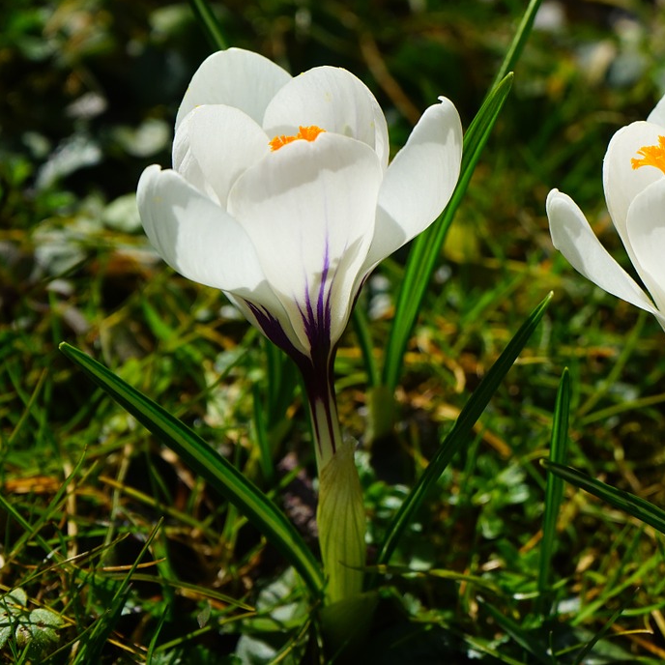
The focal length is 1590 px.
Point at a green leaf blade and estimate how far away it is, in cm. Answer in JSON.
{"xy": [470, 161], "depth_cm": 26.7}
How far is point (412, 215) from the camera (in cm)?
23.4
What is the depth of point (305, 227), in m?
0.231
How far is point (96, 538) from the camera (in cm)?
28.1
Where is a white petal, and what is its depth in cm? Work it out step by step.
Pixel: (310, 227)
Opposite edges: (313, 140), (313, 348)
Apparent size = 348 - 140 = 208 px
Physical size ≈ 3.0 cm
Depth = focal length × physical size / apparent size = 1590 × 3.0 / 208 = 22.9 cm
